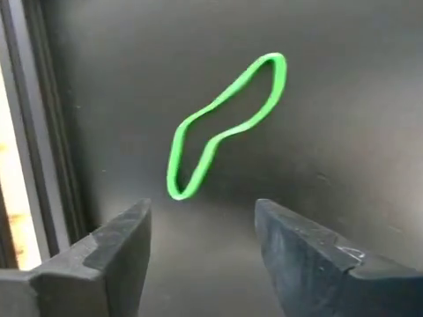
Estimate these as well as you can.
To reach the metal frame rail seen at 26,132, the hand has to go left.
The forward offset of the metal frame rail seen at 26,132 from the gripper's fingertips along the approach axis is 0.053 m.
